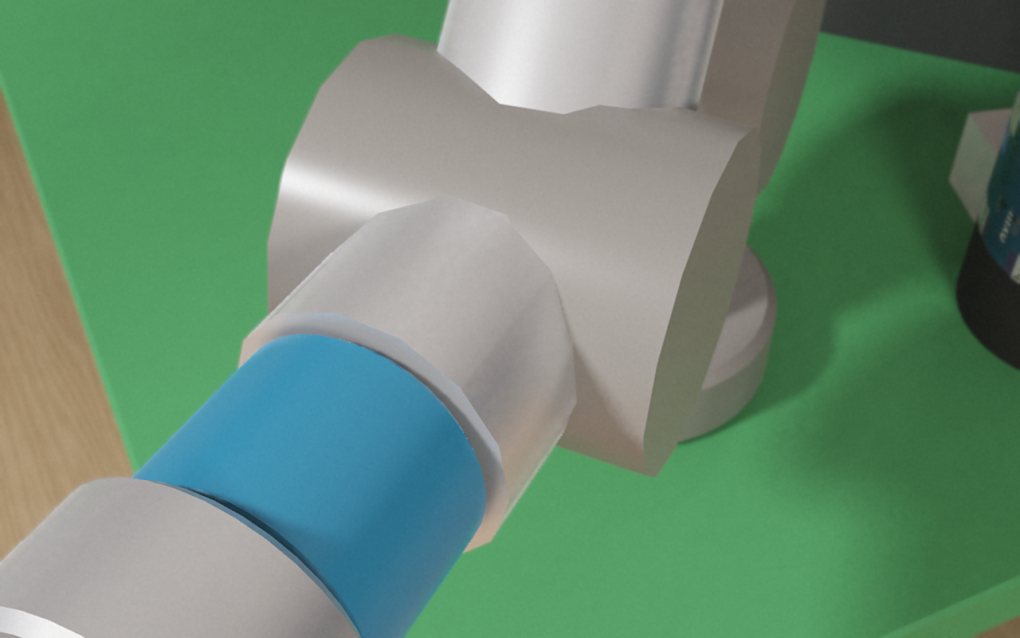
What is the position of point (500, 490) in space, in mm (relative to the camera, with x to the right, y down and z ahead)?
(-2, 33, 267)

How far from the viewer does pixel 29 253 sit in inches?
61.99

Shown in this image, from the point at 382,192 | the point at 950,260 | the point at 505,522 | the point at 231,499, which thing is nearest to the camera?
the point at 231,499

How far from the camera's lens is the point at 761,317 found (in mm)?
521

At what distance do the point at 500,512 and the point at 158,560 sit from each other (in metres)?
0.08

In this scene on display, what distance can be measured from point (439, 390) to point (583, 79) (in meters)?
0.08

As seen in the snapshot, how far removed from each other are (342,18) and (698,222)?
47.6 cm

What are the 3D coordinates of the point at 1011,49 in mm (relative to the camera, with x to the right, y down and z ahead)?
(244, -131, 677)

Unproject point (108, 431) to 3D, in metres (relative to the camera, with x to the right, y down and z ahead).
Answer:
(-0.402, 0.113, 1.395)

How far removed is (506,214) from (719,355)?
0.24 m

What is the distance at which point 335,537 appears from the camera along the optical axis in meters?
0.23

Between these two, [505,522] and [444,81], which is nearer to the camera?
[444,81]

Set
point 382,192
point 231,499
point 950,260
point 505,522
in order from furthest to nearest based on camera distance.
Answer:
point 950,260
point 505,522
point 382,192
point 231,499

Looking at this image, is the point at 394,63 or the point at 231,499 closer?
the point at 231,499

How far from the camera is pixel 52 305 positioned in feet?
4.98

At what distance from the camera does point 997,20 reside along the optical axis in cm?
66.9

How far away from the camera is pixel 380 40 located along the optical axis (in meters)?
0.32

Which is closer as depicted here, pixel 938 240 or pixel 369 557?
pixel 369 557

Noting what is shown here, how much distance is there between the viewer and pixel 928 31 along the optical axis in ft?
2.25

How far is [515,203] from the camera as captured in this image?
285mm

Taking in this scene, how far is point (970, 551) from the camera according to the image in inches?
19.33

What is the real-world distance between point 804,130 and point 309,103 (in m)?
0.23

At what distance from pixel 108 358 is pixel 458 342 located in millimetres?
330
